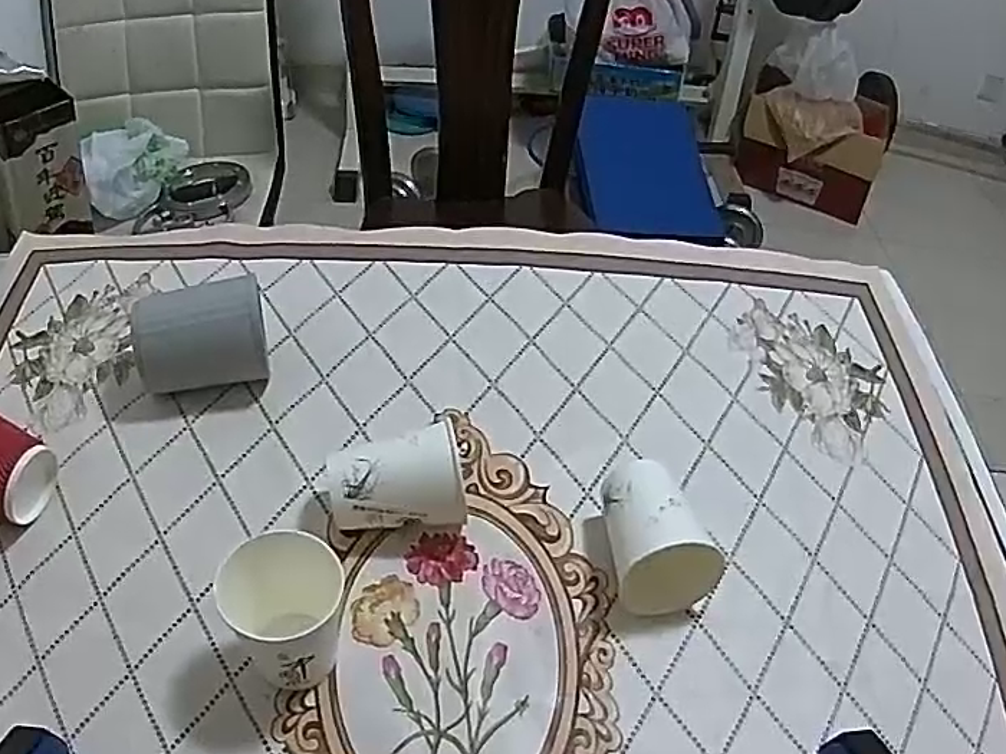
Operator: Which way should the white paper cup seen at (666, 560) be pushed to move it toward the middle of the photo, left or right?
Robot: Left
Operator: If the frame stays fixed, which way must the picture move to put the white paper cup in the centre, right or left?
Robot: Left
